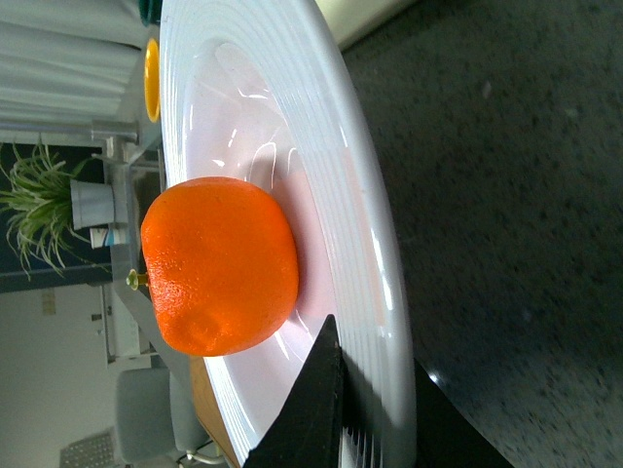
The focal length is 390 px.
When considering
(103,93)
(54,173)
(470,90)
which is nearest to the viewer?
(470,90)

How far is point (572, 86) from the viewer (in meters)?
0.128

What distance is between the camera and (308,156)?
7.6 centimetres

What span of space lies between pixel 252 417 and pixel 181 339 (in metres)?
0.071

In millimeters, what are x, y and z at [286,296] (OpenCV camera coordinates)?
(-10, 23, 152)

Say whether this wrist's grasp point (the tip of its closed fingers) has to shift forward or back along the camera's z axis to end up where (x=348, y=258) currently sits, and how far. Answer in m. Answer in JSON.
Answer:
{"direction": "back", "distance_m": 0.029}

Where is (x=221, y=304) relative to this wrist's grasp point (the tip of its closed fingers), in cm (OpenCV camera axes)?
(-4.0, 0.1, 3.8)

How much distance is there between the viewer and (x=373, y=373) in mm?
70

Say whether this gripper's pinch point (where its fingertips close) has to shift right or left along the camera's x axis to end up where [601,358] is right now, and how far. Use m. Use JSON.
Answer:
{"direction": "right", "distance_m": 0.088}

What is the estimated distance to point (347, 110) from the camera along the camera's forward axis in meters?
0.062

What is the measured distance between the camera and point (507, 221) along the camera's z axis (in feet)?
0.497

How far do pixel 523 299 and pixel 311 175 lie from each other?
0.377 feet

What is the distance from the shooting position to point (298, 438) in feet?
0.202

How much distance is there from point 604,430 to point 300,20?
0.513 feet

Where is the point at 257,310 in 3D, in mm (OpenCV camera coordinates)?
(-20, 27, 144)

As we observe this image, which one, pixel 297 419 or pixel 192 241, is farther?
pixel 192 241

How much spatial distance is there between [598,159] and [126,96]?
113.3 centimetres

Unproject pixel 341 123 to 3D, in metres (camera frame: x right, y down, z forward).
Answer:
(0.005, -0.019, 0.063)

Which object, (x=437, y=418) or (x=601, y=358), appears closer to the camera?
(x=437, y=418)

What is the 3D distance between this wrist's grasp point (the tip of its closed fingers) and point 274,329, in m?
0.065

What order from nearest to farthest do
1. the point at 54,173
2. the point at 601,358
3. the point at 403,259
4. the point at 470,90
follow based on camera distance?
the point at 601,358 → the point at 470,90 → the point at 403,259 → the point at 54,173

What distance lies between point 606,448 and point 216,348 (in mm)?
139

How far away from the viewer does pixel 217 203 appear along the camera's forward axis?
14.5 cm

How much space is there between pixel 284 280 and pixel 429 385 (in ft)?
0.271

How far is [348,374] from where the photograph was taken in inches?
3.17

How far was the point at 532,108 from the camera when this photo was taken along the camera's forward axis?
0.140 metres

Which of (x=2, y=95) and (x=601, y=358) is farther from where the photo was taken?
(x=2, y=95)
